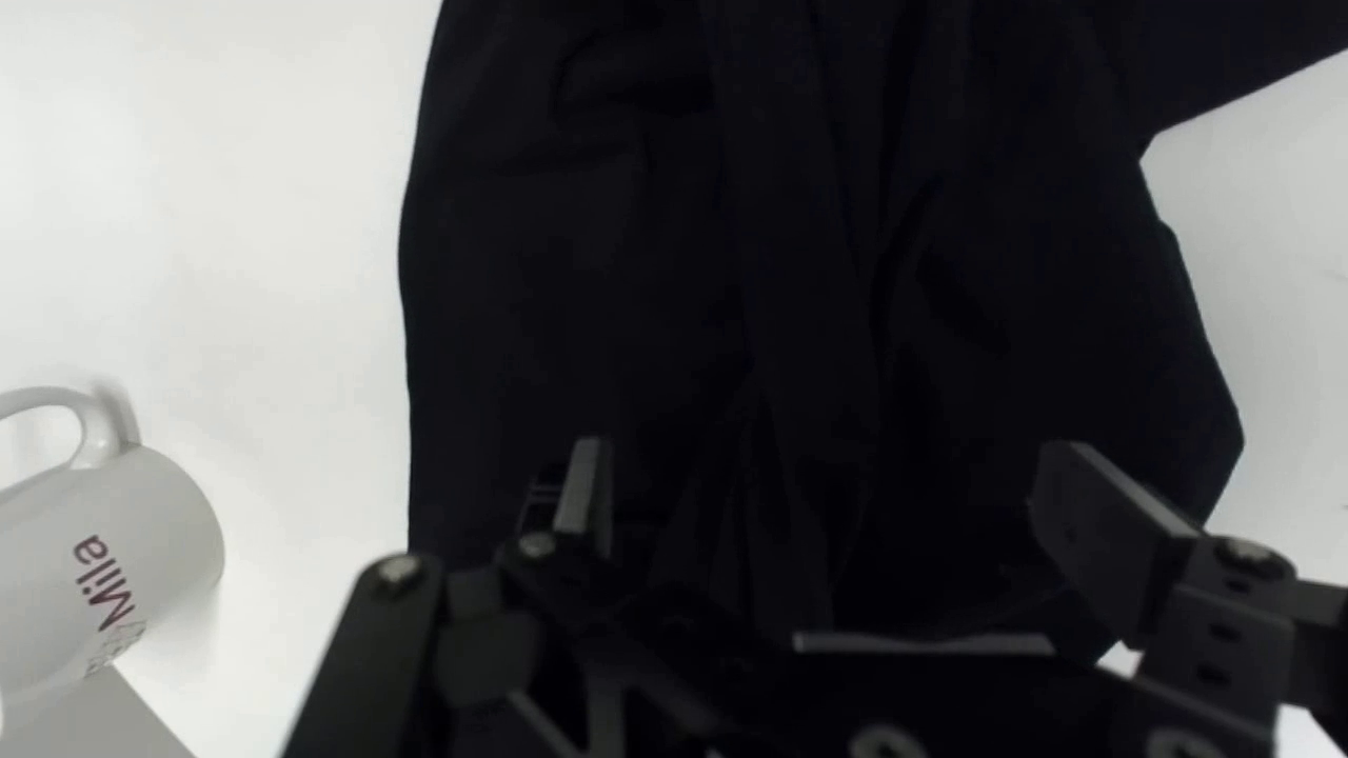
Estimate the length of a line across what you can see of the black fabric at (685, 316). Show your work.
True span ~ 23.3 cm
Opposite edges: (404, 316), (1198, 316)
Span in pixels = 1198 - 404 = 794 px
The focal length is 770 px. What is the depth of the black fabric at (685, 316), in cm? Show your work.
Depth = focal length * true span / span in pixels = 770 * 23.3 / 794 = 22.6 cm
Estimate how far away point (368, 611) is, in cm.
10.1
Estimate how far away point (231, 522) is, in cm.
34.2
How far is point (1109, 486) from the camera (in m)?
0.14
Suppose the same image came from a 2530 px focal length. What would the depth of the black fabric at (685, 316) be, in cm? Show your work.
Depth = focal length * true span / span in pixels = 2530 * 23.3 / 794 = 74.2 cm
